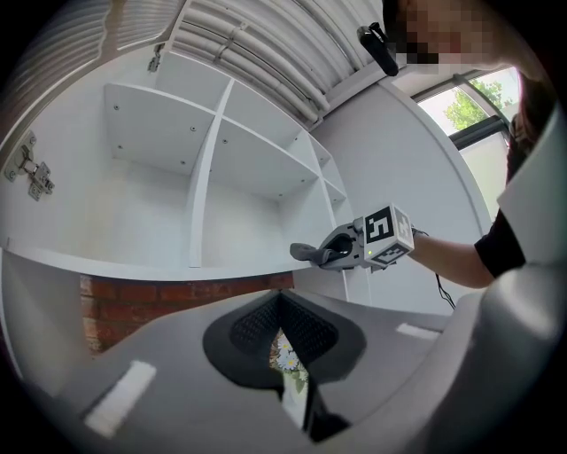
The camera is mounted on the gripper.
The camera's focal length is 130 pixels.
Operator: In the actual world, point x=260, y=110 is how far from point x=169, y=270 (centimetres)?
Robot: 65.9
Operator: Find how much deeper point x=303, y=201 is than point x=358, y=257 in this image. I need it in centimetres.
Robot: 30.9
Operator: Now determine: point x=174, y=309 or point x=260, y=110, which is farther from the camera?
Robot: point x=260, y=110
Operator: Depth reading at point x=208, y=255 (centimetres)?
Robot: 36.5
